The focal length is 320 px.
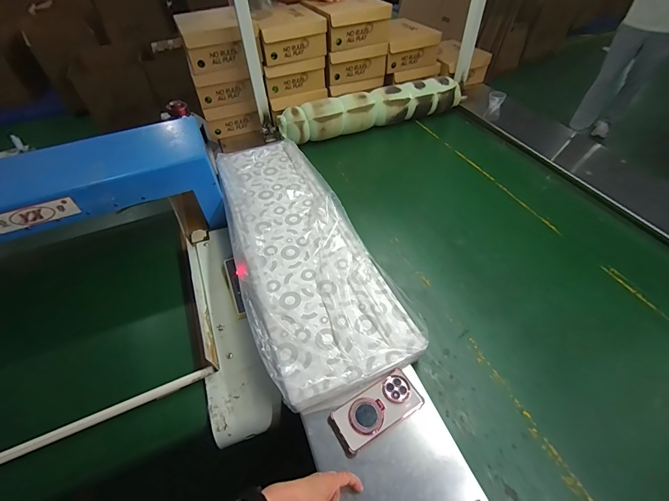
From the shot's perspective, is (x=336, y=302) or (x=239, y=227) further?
(x=239, y=227)

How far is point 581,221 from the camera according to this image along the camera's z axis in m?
0.958

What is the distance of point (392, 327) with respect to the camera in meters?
0.680

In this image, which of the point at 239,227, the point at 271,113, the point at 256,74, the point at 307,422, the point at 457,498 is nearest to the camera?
the point at 457,498

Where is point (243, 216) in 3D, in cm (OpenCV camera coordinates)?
(-25.9, -9.7, 92.3)

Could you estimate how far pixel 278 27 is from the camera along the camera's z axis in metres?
1.123

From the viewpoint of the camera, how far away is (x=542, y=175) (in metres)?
1.131

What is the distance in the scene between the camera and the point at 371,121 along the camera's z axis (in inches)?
51.52

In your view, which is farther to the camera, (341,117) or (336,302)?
(341,117)

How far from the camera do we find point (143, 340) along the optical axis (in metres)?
0.816

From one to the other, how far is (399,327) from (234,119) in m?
1.033

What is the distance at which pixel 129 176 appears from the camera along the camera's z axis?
0.854m

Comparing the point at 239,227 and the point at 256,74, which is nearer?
the point at 239,227

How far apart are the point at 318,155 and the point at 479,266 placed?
71.1 centimetres

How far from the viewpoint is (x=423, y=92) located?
4.332 ft

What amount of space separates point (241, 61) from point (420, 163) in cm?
73.1

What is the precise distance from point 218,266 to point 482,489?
0.787 metres

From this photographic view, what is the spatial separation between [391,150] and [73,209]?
40.74 inches

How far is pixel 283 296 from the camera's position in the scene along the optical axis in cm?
74.2

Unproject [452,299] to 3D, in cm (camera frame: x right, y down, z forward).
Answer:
(29.0, 12.1, 79.4)

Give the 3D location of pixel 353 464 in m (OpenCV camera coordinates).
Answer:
(0.032, 0.362, 0.549)

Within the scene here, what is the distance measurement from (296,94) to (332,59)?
186 mm

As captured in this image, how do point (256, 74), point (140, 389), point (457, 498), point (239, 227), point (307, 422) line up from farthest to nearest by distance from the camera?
1. point (256, 74)
2. point (239, 227)
3. point (140, 389)
4. point (307, 422)
5. point (457, 498)
